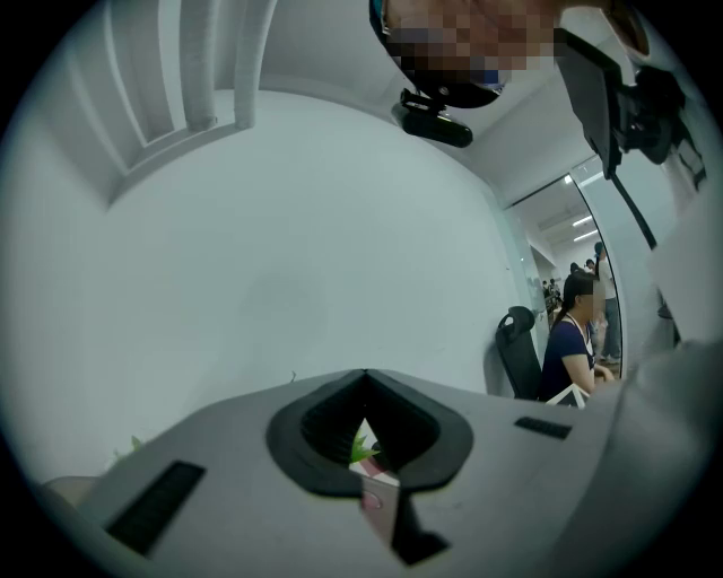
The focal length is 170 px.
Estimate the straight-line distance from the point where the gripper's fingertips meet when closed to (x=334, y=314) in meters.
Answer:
0.363

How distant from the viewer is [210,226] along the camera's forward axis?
1.213ft

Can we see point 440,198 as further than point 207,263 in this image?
Yes

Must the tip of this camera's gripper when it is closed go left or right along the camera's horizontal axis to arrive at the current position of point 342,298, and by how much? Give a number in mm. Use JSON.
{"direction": "left", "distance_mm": 60}

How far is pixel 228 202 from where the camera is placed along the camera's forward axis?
15.91 inches

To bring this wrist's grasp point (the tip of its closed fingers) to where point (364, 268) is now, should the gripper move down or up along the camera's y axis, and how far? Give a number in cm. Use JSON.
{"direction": "up", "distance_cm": 11.7}

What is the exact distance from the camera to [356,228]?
56.4cm

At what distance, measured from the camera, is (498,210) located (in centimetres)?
140.9

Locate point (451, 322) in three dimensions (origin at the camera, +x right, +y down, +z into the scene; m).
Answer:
(0.376, 0.143, 0.655)

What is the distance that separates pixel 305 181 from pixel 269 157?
0.596ft

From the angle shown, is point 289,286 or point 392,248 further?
point 392,248

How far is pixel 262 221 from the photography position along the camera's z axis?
43.7cm

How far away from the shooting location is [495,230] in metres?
1.165

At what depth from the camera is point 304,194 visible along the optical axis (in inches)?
20.20

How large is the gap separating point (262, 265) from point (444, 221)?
33.93 inches

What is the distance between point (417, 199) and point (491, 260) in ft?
2.280

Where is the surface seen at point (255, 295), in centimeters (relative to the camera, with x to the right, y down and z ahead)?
(-26.5, 1.8, 38.8)

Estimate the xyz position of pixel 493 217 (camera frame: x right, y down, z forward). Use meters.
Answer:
(1.183, -0.637, 1.236)

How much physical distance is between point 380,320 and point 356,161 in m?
0.686

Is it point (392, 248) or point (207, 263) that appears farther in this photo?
point (392, 248)

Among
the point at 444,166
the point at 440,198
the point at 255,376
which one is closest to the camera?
the point at 255,376

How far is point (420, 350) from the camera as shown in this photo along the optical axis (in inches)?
21.88

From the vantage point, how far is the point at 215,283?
1.150 ft

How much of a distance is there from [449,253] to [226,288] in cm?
87.4

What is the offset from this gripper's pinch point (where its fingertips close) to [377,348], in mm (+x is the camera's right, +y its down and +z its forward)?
(42, 127, 380)

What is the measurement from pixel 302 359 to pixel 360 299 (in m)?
0.234

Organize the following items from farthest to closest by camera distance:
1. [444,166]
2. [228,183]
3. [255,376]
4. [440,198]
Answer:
[444,166] → [440,198] → [228,183] → [255,376]
